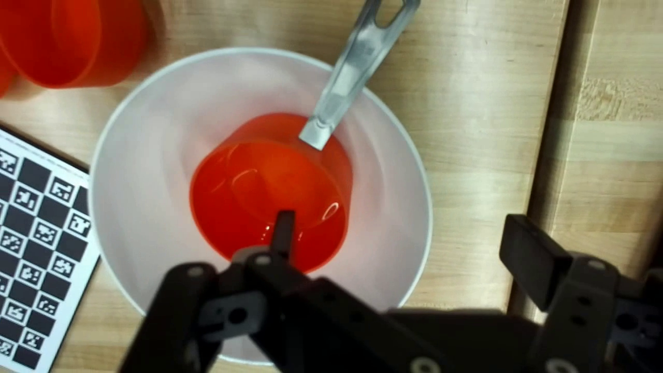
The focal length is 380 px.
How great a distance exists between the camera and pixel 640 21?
0.227 meters

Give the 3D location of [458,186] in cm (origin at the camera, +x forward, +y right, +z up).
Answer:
(26.4, 8.7, 0.0)

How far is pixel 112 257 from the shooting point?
216mm

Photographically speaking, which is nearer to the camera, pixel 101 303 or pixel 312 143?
pixel 312 143

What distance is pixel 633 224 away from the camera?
0.881 feet

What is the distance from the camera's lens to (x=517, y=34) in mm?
231

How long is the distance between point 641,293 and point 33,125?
0.342 m

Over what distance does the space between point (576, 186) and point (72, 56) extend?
1.127ft

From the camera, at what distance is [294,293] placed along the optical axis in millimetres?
92

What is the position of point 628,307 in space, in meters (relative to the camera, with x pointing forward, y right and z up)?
(0.112, 0.087, -0.036)

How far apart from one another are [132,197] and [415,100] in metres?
0.186

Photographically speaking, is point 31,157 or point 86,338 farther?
point 86,338

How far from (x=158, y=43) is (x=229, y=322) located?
7.93 inches

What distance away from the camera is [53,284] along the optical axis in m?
0.303

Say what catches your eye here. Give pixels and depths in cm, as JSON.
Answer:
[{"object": "bowl", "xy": [140, 171], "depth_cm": 22.7}, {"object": "red cup", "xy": [254, 207], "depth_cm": 26.3}]

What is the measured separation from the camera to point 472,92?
24.4 centimetres

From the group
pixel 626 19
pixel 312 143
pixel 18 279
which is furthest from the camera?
pixel 18 279

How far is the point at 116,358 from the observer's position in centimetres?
32.8
